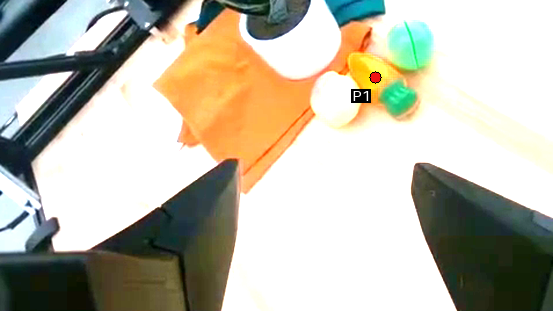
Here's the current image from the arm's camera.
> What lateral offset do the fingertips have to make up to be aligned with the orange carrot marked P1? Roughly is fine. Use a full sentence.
Measured left/right from the fingertips, the orange carrot marked P1 sits 3 inches to the right.
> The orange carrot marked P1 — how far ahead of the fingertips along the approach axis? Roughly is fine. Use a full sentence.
In the pointing direction, the distance still to close between the jaws and the orange carrot marked P1 is 10 inches.
